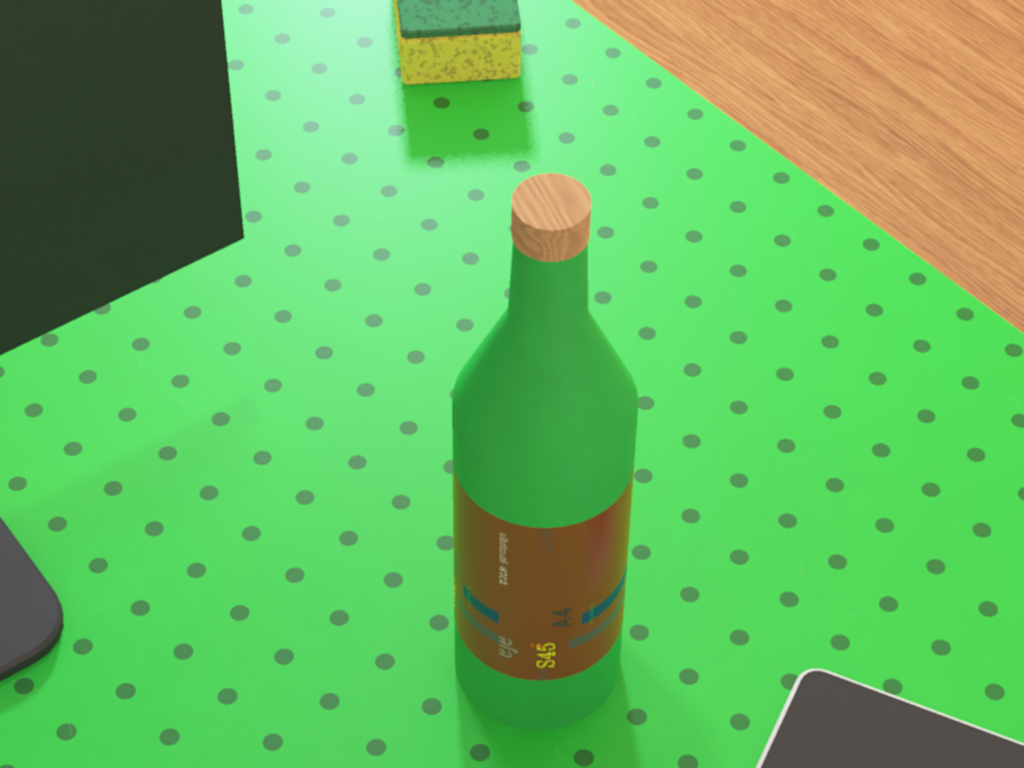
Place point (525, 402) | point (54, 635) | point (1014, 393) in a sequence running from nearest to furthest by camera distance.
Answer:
1. point (525, 402)
2. point (54, 635)
3. point (1014, 393)

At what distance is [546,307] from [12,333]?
29.1 cm

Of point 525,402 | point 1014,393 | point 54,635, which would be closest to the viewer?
point 525,402

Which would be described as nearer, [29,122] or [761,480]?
[29,122]

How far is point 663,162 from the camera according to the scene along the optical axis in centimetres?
143.6

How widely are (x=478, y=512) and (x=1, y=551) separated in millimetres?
274

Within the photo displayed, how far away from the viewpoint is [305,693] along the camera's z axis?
1.21 meters

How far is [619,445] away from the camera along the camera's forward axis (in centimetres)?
106.6

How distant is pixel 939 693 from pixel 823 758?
7.0 cm

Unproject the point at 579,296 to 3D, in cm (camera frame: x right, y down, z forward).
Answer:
(2.6, -3.4, 102.0)

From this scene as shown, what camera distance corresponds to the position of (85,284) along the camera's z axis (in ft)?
3.92

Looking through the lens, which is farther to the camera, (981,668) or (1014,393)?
(1014,393)

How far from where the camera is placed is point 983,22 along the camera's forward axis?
2.50 m

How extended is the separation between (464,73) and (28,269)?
375mm

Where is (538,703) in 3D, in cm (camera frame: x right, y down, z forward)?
(1.2, 14.2, 118.2)

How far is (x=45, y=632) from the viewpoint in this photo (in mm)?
1218

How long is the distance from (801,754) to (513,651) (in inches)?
5.50

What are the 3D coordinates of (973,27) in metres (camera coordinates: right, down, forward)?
(0.434, -0.335, 2.499)

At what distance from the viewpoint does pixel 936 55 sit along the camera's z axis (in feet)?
8.11

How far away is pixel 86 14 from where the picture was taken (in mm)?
1088

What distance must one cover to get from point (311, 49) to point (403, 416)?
274 mm

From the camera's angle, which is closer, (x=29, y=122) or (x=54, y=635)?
(x=29, y=122)

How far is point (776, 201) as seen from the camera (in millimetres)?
1417
